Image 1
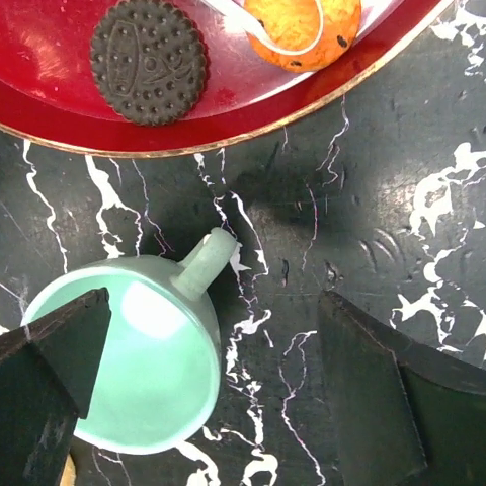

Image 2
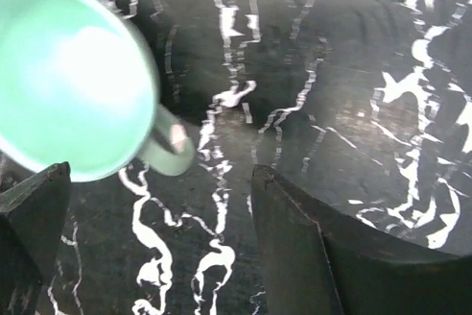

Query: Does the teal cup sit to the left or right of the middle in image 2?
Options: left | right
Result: left
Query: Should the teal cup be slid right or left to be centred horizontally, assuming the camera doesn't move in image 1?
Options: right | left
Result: right
